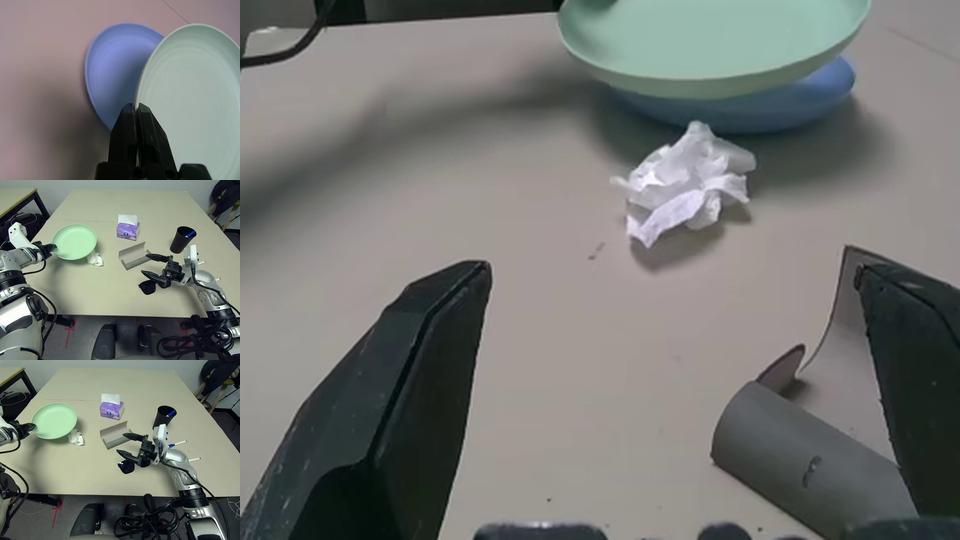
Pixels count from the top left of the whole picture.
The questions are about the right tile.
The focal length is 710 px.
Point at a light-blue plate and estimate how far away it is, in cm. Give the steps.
Position in the image: (780, 103)
Edges: (650, 117), (852, 88)
Span in pixels = sqrt((852 - 650)^2 + (117 - 88)^2) = 204 px
Real span: about 13.4 cm
Distance from the camera = focal length * real span / span in pixels = 710 * 13.4 / 204 = 46.6 cm
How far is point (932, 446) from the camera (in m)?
0.095
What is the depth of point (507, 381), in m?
0.267
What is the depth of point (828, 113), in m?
0.464
